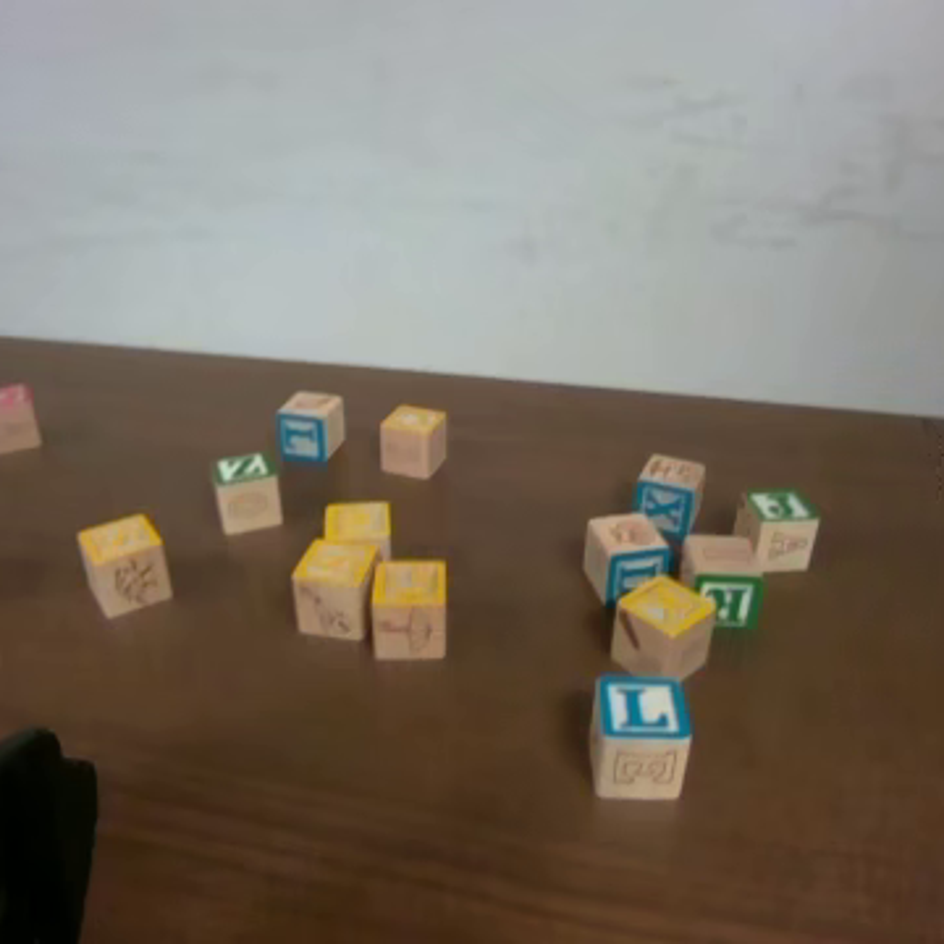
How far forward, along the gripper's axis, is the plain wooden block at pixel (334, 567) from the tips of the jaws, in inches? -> 10 in.
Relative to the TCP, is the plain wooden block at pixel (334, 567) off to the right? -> No.
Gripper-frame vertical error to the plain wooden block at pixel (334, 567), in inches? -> Down: 5 in.
